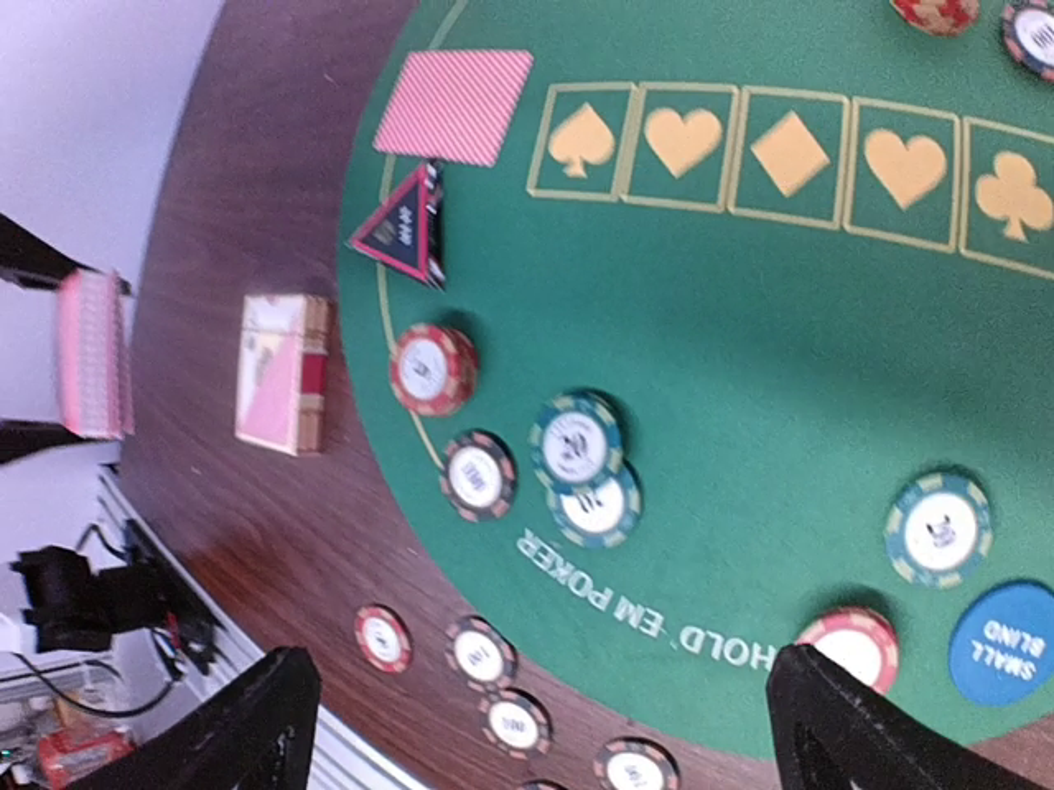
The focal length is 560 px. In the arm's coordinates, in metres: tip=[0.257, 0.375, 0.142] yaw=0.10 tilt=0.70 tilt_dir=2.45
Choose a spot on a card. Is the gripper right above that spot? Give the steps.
Card: pixel (455, 97)
Spot straight below the gripper: (711, 548)
Offset right in the image ≈ -0.117 m
Offset up in the image ≈ 0.219 m
Image right, in the arm's axes = (cos(yaw), sin(yaw)) = (cos(0.10), sin(0.10)) = (0.995, 0.100)
Image up, in the arm's axes = (-sin(yaw), cos(yaw)) = (-0.100, 0.995)
Move = offset right × image right + offset up × image up = -0.117 × (0.995, 0.100) + 0.219 × (-0.100, 0.995) = (-0.138, 0.206) m
Goal = tip + move = (0.257, 0.375) + (-0.138, 0.206) = (0.119, 0.581) m
Length of the move = √((-0.138)² + 0.206²) = 0.248 m
Lined up (within 0.02 m)? 0.248 ≥ 0.02, so no
